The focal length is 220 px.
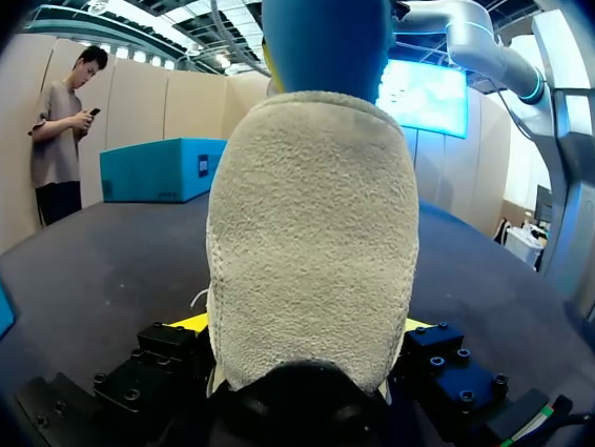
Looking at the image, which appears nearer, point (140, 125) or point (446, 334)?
point (446, 334)

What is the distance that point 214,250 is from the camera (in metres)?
0.070

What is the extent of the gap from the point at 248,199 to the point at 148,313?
5.52 inches

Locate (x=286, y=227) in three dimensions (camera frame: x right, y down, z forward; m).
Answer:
(-0.003, 0.001, 0.065)

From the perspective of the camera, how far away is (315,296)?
0.064 m

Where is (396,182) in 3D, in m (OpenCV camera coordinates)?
(0.033, -0.014, 0.067)

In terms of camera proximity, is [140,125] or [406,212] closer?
[406,212]

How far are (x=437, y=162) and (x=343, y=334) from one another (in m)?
2.414

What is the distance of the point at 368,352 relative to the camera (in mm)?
64

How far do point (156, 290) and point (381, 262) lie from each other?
0.598 ft

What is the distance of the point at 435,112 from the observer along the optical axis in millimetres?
1472

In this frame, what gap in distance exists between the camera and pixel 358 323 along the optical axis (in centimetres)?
6.4

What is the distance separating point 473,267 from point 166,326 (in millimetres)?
318

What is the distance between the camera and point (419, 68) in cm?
139.2

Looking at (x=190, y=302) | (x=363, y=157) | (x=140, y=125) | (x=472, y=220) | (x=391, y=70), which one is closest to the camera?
(x=363, y=157)

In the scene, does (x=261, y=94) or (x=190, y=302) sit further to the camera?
(x=261, y=94)

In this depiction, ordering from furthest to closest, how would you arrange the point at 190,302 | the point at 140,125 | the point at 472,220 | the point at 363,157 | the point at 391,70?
1. the point at 472,220
2. the point at 140,125
3. the point at 391,70
4. the point at 190,302
5. the point at 363,157

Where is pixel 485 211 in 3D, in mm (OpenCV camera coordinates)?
(2209, -155, 1931)

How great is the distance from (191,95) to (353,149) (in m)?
2.847

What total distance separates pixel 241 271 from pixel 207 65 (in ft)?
19.132

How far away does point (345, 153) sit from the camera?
0.065m

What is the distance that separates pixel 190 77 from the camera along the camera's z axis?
200.6 centimetres

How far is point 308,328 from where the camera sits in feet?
0.206
